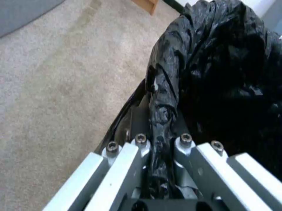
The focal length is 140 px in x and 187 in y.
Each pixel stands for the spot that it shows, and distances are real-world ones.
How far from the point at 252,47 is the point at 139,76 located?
45.4 centimetres

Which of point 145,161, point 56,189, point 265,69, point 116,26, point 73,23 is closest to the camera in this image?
point 145,161

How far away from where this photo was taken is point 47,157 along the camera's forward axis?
319mm

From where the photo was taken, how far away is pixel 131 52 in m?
0.646

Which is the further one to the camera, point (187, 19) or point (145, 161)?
point (187, 19)

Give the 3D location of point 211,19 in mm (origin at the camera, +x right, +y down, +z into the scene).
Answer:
(73, -67, 149)

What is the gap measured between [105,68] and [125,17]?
0.350m

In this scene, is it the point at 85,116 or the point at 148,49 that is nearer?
the point at 85,116

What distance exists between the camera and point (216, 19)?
0.496 ft

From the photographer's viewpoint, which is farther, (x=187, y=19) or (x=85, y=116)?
(x=85, y=116)

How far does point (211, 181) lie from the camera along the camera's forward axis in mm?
66

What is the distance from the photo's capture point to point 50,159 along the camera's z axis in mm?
321

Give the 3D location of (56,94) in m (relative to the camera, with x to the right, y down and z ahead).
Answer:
(-0.236, -0.020, 0.397)

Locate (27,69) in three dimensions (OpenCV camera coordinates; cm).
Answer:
(-31.5, -7.4, 39.1)

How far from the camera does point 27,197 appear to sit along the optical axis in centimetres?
27.6

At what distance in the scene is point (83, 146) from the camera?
0.366 meters

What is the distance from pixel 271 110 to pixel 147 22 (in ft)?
2.561

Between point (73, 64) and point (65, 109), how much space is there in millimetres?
136

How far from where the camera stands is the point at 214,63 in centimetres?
17.6

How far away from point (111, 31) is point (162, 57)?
600mm

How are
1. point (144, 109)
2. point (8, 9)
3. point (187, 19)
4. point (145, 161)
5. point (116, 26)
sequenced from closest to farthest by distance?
1. point (145, 161)
2. point (144, 109)
3. point (187, 19)
4. point (8, 9)
5. point (116, 26)

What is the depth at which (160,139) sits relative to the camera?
0.090 metres
